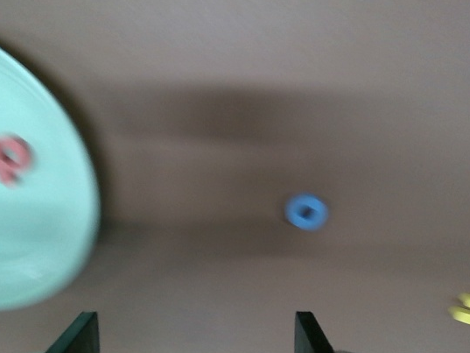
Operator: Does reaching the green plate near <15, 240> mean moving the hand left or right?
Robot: To line up with the green plate near <15, 240>, the gripper must shift left.
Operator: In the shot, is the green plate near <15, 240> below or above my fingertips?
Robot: In the shot, the green plate near <15, 240> is above the fingertips.
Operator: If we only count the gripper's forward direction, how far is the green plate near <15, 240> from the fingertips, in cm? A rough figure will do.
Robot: Depth-wise, along the approach, the green plate near <15, 240> lies in front of the fingers by 9 cm.
